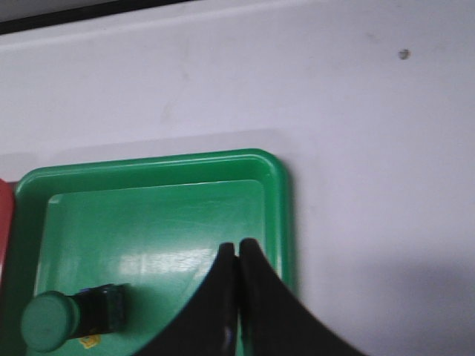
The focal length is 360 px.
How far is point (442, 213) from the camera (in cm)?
28.4
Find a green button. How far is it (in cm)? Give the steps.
Pixel: (50, 320)
Opposite edges: (30, 302), (67, 339)
Size in pixels = √((67 - 30)² + (339 - 302)²) = 52 px
Real size ≈ 3.5 cm
Depth = focal length · real size / size in pixels = 360 · 3.5 / 52 = 24.2 cm
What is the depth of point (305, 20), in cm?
35.3
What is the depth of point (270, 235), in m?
0.293
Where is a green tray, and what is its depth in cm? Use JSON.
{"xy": [141, 224], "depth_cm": 33.3}
